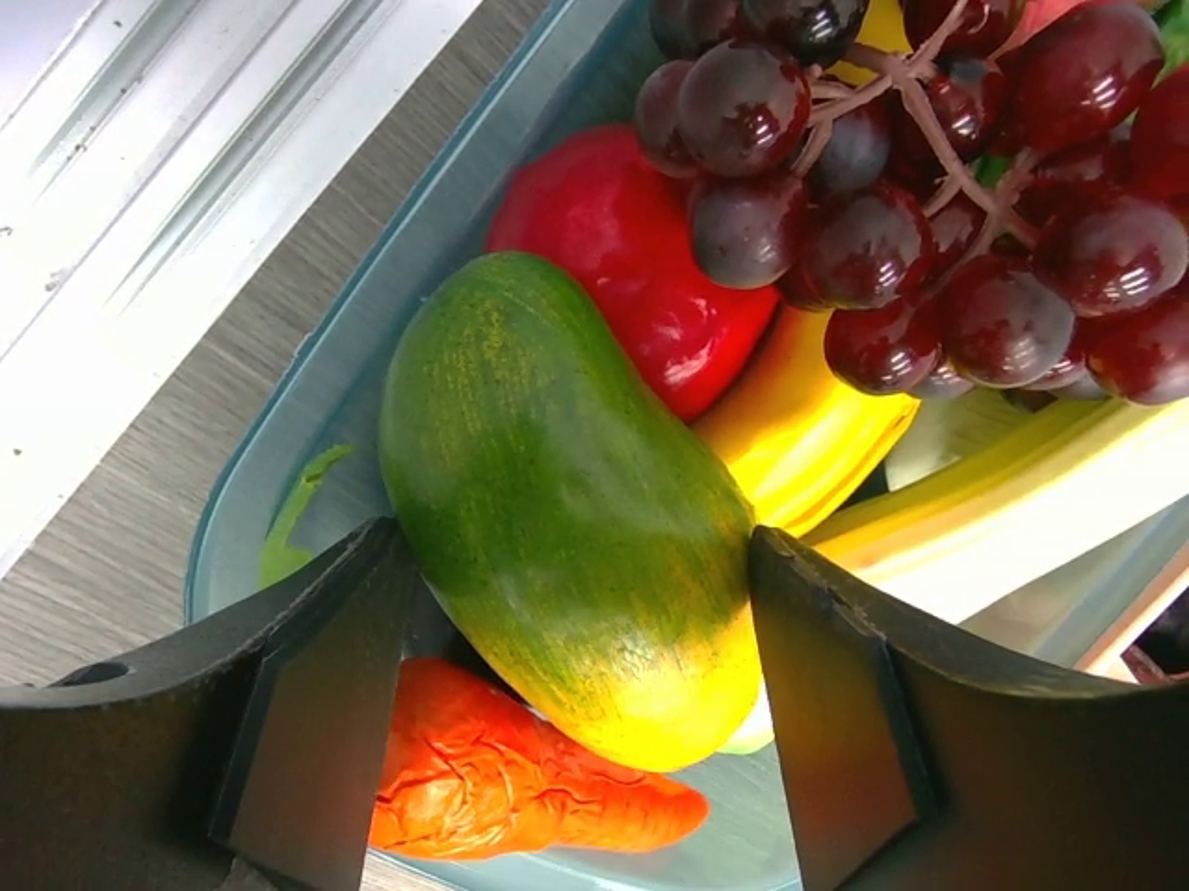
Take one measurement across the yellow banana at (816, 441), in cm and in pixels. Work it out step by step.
Physical span ≈ 4.2 cm
Edge pixels: (745, 371), (859, 483)
Span in pixels = √((859 - 745)² + (483 - 371)²) = 160 px
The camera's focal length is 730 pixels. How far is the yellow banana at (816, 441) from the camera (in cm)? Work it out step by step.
Distance from the camera = focal length × physical span / span in pixels = 730 × 4.2 / 160 = 19.2 cm
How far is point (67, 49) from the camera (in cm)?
19.0
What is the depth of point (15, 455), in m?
0.20
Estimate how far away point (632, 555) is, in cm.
12.5
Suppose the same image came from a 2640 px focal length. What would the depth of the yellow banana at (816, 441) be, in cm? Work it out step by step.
Distance from the camera = focal length × physical span / span in pixels = 2640 × 4.2 / 160 = 69.3 cm
